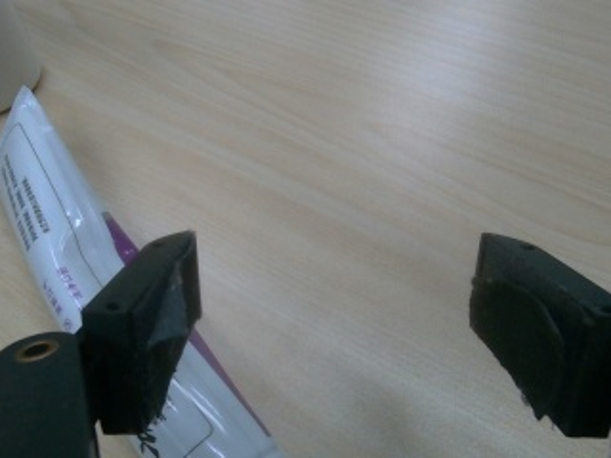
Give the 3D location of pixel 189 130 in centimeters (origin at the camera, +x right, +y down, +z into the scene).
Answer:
(-5.9, -5.0, 21.2)

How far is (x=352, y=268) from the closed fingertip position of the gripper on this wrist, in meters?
0.060

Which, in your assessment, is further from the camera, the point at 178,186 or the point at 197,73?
the point at 197,73

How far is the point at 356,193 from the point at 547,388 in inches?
5.00

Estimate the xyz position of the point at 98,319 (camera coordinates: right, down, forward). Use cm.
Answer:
(-3.2, 1.4, 6.3)

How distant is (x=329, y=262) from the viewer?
172 mm

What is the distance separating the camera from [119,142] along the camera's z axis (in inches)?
8.09

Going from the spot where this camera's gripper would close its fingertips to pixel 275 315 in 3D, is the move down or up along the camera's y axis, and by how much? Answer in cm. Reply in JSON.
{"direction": "down", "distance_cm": 2.7}

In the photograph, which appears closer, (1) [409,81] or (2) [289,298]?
(2) [289,298]

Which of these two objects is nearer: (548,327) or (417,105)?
(548,327)

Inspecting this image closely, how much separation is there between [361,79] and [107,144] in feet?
0.469

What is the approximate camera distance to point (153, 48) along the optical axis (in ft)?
0.822

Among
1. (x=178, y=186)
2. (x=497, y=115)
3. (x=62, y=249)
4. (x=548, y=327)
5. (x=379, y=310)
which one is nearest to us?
(x=548, y=327)

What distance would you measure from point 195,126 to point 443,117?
0.432 feet

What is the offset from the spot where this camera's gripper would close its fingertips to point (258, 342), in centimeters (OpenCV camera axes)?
(-2.4, 3.5, 3.9)

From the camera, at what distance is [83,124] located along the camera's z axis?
0.693 ft

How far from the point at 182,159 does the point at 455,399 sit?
0.156 meters

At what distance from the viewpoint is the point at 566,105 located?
0.766ft

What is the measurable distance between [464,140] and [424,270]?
3.28 inches

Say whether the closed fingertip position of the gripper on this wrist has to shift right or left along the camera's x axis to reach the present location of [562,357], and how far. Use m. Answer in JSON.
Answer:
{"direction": "right", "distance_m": 0.038}

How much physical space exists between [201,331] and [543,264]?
4.54 inches

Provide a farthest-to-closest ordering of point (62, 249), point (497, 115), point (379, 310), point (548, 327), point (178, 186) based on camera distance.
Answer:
point (497, 115) → point (178, 186) → point (379, 310) → point (62, 249) → point (548, 327)

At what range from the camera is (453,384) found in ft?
0.480

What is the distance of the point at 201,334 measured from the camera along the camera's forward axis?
152 millimetres

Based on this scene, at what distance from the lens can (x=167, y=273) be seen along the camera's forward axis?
0.077 m

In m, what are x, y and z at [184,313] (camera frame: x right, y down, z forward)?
(-0.025, 0.018, 0.086)

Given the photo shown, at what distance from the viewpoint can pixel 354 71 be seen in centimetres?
24.4
